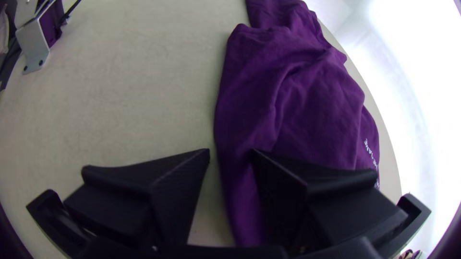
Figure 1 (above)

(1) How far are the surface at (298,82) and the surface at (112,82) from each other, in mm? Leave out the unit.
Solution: 169
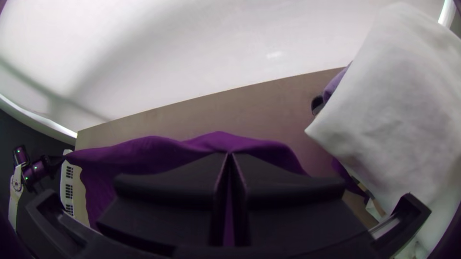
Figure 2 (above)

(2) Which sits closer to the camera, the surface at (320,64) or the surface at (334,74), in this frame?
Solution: surface at (334,74)
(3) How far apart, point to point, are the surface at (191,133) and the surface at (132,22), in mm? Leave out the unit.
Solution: 216
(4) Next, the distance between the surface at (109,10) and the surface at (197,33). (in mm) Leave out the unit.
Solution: 163
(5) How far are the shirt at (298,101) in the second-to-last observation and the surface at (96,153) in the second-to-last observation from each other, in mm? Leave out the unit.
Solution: 168
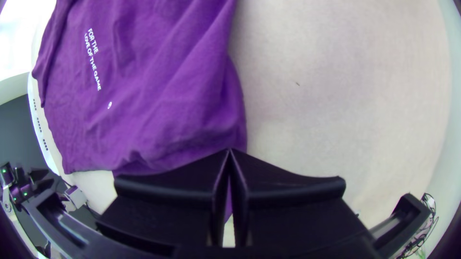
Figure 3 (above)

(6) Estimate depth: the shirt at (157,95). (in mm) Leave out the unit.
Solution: 134
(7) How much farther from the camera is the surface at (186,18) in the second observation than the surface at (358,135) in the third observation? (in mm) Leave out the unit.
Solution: 102
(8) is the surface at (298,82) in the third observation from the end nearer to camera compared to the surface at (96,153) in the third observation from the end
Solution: No.
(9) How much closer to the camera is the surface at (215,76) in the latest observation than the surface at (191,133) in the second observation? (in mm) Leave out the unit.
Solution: 145
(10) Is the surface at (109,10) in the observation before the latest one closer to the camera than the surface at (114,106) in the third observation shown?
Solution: No.
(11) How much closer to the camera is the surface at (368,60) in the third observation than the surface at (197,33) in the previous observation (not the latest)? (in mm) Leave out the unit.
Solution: 152
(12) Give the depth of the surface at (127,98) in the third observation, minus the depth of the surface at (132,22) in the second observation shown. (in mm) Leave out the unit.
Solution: -67
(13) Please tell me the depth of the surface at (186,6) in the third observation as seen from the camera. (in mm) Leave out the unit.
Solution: 111
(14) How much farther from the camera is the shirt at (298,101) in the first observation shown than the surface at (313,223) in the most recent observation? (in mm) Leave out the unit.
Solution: 99
